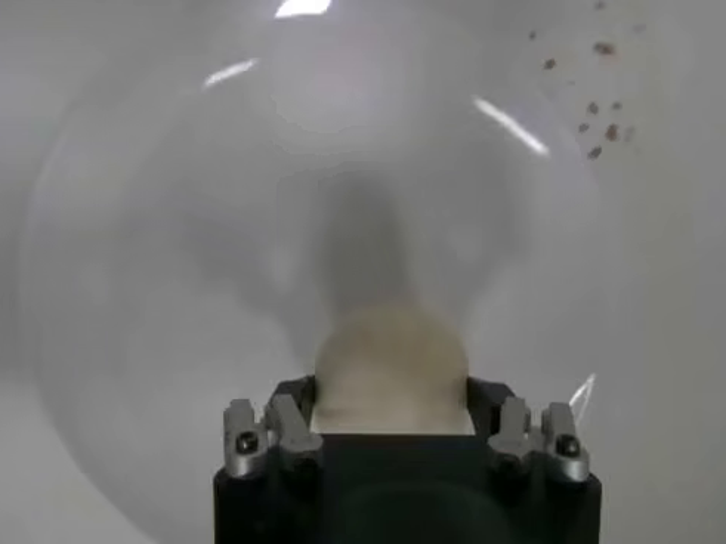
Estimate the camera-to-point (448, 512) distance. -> 13.0 cm.
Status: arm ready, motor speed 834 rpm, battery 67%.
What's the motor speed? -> 834 rpm
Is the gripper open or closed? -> It is partly open, with its jaws on either side of a rounded, cream-coloured object.
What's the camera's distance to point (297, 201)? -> 27.1 cm.
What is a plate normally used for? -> It is normally used for holding or serving food.
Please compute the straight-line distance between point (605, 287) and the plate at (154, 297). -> 25.8 cm.
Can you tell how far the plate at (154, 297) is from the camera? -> 25.5 cm.
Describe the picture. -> A black gripper with grey metal parts is at a rounded cream-coloured object over a large, shiny pale round surface, with small brown specks at the upper right.
